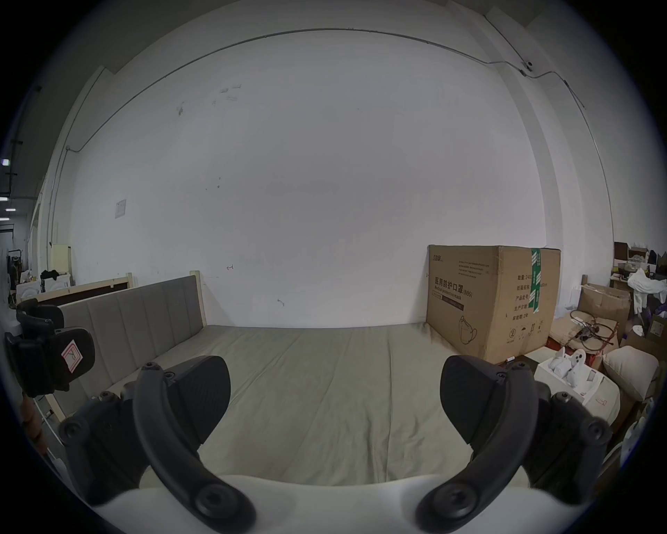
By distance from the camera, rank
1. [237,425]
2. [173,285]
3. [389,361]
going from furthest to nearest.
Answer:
[173,285], [389,361], [237,425]

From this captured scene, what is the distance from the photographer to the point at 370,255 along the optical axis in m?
1.150

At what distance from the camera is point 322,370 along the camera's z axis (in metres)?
0.716

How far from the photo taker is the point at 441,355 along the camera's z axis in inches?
29.09

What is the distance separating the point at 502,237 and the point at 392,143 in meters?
1.071

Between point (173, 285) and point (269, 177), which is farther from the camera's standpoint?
point (269, 177)

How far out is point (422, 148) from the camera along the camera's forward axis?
1.078 metres

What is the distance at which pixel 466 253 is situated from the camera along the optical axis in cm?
75.2

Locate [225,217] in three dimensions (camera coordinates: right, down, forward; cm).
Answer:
(-69.1, -32.0, 112.2)

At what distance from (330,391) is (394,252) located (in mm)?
847

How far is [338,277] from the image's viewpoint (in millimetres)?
1161

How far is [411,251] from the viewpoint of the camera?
114.7 centimetres

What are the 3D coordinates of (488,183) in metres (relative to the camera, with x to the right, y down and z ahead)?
(1.164, -0.627, 1.088)

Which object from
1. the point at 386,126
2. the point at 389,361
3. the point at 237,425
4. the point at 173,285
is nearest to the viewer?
the point at 237,425

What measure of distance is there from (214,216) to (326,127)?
93.4 centimetres

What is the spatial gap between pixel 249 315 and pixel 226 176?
934 mm

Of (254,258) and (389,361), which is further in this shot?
(254,258)

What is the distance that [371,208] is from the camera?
112.3 centimetres

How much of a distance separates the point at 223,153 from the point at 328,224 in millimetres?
903

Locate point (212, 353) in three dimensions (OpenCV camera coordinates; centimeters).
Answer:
(-59.3, 42.1, 79.0)

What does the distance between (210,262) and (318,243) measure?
738mm

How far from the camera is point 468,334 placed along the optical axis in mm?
709
